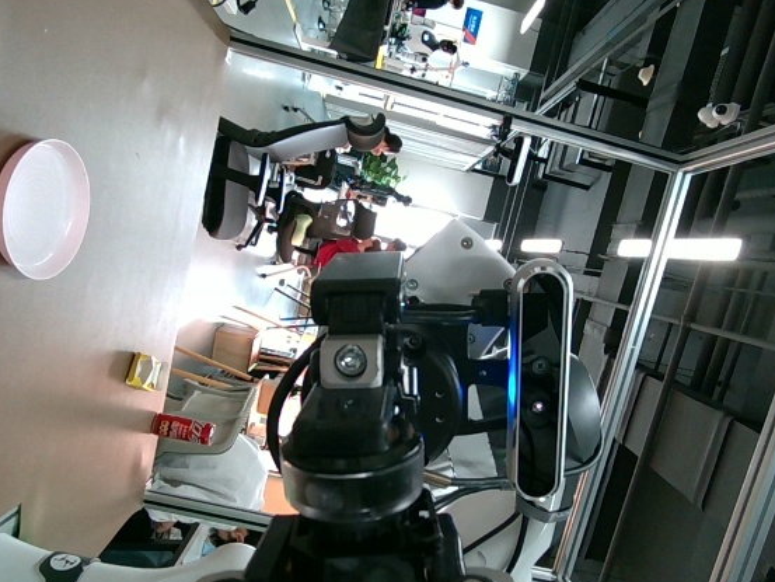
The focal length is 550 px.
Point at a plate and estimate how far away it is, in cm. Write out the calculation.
Pixel: (42, 192)
Edge pixels: (40, 142), (40, 279)
Size in pixels = 279 - 142 = 137 px
Actual size ≈ 17.9 cm
Distance from the camera = focal length · actual size / size in pixels = 550 · 17.9 / 137 = 71.9 cm
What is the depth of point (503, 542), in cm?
49.6
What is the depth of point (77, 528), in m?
1.062
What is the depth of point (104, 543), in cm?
121.5
